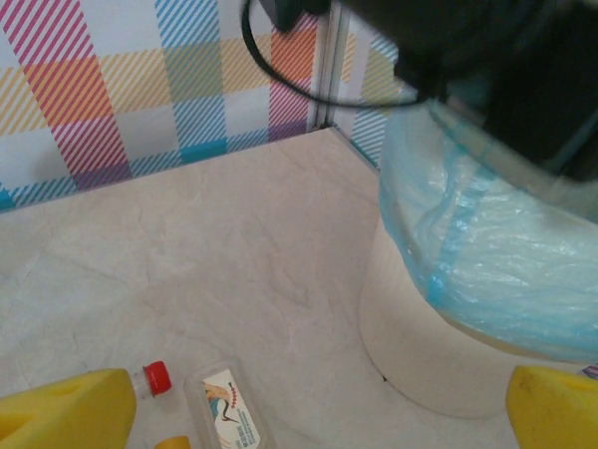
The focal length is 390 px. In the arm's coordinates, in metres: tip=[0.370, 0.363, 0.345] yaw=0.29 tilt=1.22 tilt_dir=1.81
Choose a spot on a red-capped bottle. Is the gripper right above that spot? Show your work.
Red-capped bottle: at (154, 379)
Spot straight below the gripper: below the picture
Gap right in the picture ≈ -0.114 m
Gap up in the picture ≈ 0.119 m
Picture right, in the arm's axes = (cos(yaw), sin(yaw)) = (cos(0.29), sin(0.29)) = (0.958, 0.286)
Picture up, in the arm's axes = (-sin(yaw), cos(yaw)) = (-0.286, 0.958)
Move = gap right × picture right + gap up × picture up = -0.114 × (0.958, 0.286) + 0.119 × (-0.286, 0.958) = (-0.143, 0.081) m
New position = tip + move = (0.370, 0.363) + (-0.143, 0.081) = (0.227, 0.444) m
Distance to move = √((-0.143)² + 0.081²) = 0.164 m
Lined up (within 0.02 m)? 0.164 ≥ 0.02, so no
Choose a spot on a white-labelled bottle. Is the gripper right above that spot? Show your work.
White-labelled bottle: at (231, 417)
Spot straight below the gripper: below the picture
Gap right in the picture ≈ -0.037 m
Gap up in the picture ≈ 0.082 m
Picture right, in the arm's axes = (cos(yaw), sin(yaw)) = (cos(0.29), sin(0.29)) = (0.958, 0.286)
Picture up, in the arm's axes = (-sin(yaw), cos(yaw)) = (-0.286, 0.958)
Move = gap right × picture right + gap up × picture up = -0.037 × (0.958, 0.286) + 0.082 × (-0.286, 0.958) = (-0.059, 0.068) m
New position = tip + move = (0.370, 0.363) + (-0.059, 0.068) = (0.311, 0.431) m
Distance to move = √((-0.059)² + 0.068²) = 0.090 m
Lined up (within 0.02 m)? 0.090 ≥ 0.02, so no
